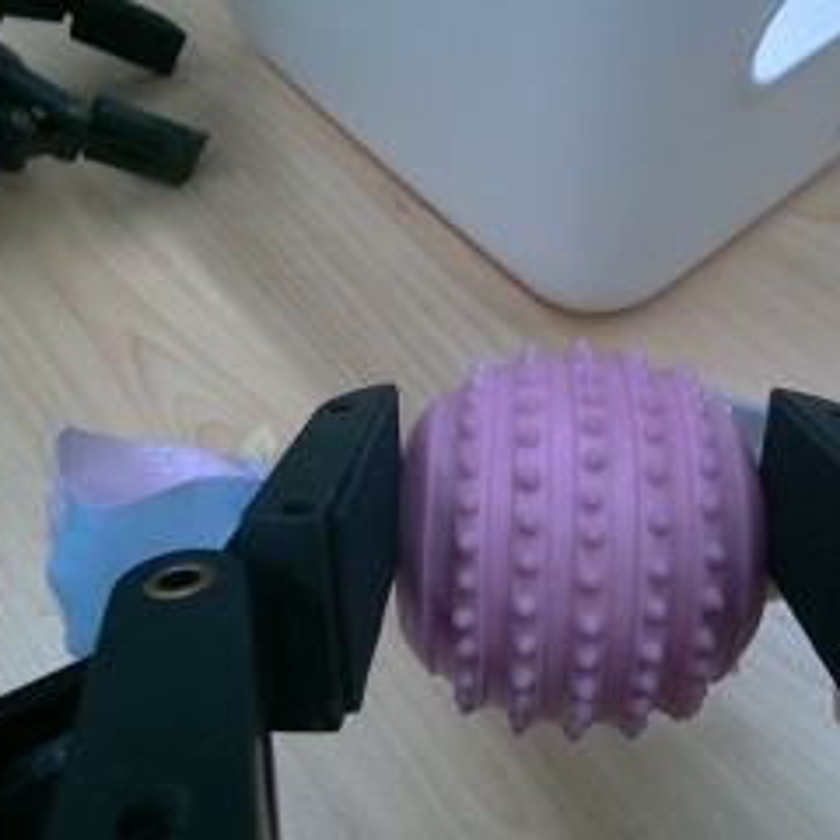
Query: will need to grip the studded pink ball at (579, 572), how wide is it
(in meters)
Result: 0.045 m
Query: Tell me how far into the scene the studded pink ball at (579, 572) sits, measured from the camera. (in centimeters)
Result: 8.9 cm
